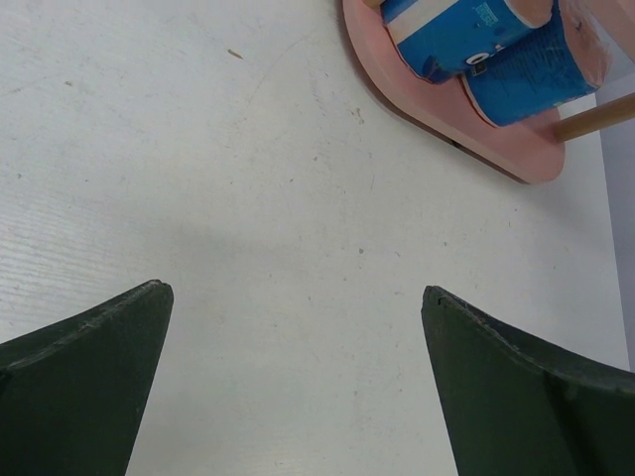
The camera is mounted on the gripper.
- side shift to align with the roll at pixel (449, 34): 12 cm right
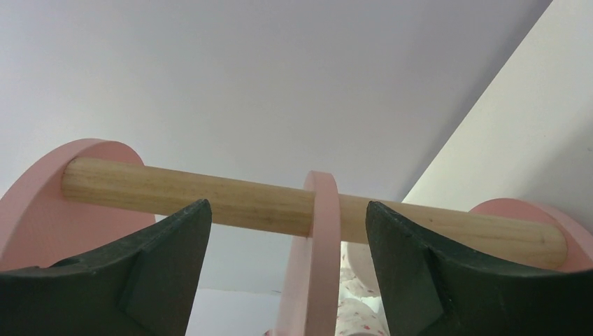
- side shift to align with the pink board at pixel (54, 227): 13 cm left
